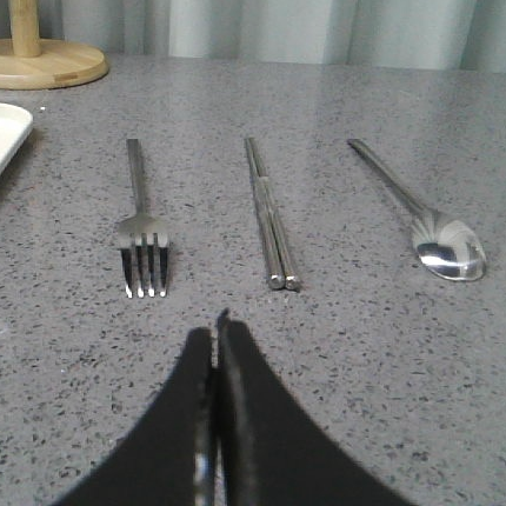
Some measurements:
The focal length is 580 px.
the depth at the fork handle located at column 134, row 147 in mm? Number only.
397
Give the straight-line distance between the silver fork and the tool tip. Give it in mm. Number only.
175
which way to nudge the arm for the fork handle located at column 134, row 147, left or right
left
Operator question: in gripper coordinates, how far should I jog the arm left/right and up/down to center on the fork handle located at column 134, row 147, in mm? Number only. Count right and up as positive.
(-56, -28)
